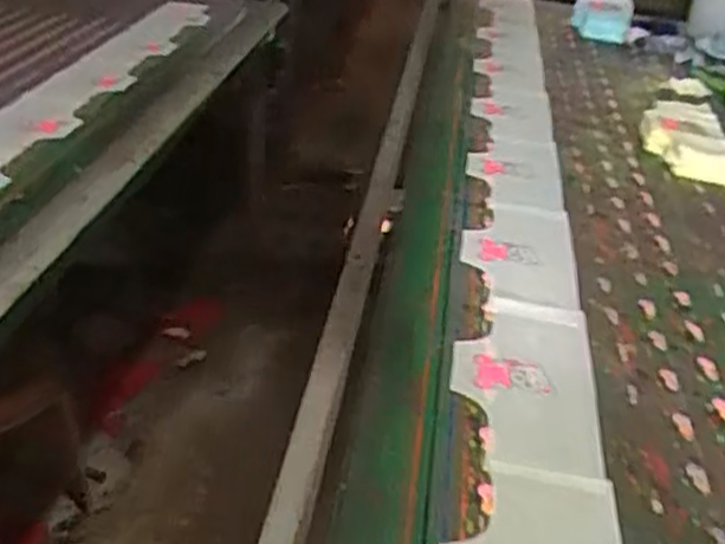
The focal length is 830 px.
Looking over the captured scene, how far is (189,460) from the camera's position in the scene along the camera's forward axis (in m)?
1.94

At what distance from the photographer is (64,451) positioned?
1795mm

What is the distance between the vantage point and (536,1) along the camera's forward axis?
6.874 feet

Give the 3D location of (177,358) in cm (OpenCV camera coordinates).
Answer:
(-51.8, 24.4, 233.3)

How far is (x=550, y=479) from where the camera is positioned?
765 millimetres

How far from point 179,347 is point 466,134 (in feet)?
3.97

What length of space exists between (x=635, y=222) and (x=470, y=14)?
844 millimetres

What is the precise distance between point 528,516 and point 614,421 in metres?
0.17

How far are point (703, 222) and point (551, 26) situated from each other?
91.9 cm

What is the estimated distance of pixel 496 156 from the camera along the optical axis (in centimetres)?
141.5

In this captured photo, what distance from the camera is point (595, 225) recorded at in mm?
1233

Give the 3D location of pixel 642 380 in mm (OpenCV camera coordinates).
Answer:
(306, 118, 907)

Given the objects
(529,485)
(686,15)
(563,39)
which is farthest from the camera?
(686,15)

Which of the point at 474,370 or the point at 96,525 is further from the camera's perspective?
the point at 96,525

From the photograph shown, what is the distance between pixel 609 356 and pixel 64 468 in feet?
4.26

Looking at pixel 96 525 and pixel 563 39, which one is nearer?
pixel 96 525

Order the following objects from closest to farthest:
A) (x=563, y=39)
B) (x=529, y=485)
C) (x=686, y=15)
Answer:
(x=529, y=485)
(x=563, y=39)
(x=686, y=15)

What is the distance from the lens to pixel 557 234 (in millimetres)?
1178

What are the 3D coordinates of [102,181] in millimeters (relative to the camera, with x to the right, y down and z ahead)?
(-390, -136, 1246)

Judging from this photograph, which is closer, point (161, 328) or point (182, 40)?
point (182, 40)

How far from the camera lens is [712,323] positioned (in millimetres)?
1043

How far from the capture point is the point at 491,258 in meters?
1.12

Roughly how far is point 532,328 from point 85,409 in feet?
4.16
